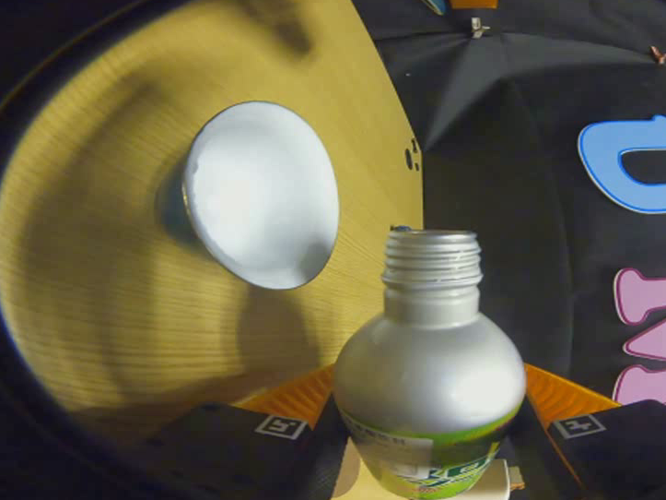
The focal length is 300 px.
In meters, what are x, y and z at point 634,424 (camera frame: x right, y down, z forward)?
(0.081, 0.062, 0.035)

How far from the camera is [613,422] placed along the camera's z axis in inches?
1.65

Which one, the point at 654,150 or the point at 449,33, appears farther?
the point at 449,33

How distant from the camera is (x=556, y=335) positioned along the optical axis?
0.35 meters

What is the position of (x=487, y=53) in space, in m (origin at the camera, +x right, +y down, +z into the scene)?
(0.270, -0.471, 0.416)

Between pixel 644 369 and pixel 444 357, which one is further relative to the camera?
pixel 644 369

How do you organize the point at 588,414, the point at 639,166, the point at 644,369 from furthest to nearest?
the point at 639,166 > the point at 644,369 > the point at 588,414

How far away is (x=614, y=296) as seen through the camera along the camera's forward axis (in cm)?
30.2

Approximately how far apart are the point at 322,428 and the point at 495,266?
0.51m

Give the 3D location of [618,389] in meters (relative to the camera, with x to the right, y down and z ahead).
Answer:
(0.423, 0.265, 0.244)

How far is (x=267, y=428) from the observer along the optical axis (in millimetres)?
76

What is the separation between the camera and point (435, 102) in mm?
501

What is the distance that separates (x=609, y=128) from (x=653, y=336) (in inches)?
18.39

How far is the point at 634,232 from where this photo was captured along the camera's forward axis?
0.30 m

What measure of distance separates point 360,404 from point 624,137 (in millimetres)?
657

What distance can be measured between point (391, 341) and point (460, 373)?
0.074ft

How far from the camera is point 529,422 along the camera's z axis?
67mm

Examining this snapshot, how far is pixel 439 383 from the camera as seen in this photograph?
2.71 inches

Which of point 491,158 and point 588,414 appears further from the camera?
point 491,158

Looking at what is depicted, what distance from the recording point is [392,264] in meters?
0.08

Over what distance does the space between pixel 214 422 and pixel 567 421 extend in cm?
11.4

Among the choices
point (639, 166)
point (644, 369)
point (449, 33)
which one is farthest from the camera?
point (449, 33)

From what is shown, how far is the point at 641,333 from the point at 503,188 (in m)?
0.39
